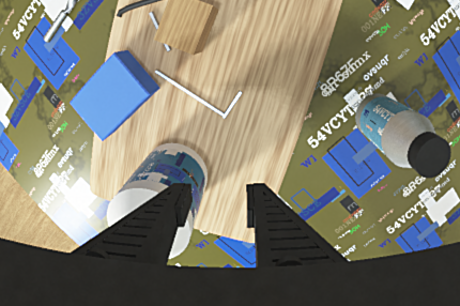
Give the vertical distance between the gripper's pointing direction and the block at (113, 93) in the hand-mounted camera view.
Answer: up 0.013 m
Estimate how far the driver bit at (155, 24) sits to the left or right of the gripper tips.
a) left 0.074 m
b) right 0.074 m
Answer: a
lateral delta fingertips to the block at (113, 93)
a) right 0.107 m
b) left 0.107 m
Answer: b
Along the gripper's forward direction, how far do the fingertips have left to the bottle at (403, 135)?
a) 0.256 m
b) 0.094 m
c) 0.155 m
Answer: b
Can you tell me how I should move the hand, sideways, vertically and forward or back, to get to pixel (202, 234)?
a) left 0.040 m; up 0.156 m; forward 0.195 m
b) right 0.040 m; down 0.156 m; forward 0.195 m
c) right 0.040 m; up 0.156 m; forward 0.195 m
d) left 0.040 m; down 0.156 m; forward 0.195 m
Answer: d
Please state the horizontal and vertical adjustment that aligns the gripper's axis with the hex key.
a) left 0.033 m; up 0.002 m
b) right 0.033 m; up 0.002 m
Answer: a
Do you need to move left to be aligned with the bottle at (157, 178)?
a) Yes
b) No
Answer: a
